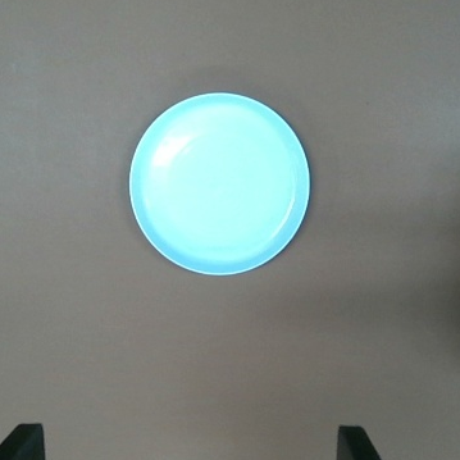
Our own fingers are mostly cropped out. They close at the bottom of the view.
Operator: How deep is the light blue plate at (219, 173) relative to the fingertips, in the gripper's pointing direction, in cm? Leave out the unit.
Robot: 36.7
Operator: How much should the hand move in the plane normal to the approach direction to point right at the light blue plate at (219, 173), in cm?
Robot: right by 0.7, up by 12.7
